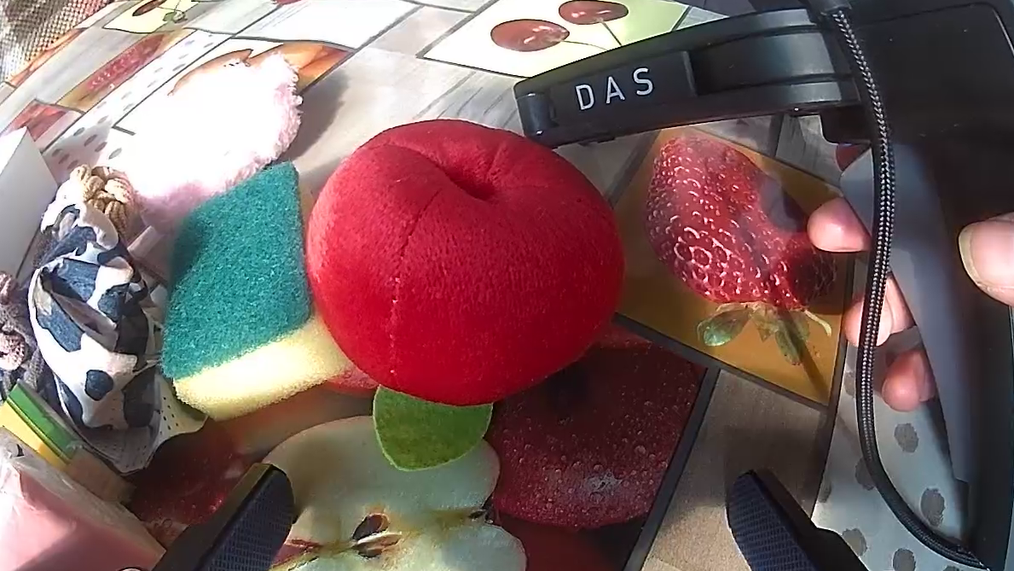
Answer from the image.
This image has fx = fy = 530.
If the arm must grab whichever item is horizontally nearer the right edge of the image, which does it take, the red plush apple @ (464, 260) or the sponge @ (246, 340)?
the red plush apple
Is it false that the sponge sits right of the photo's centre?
yes
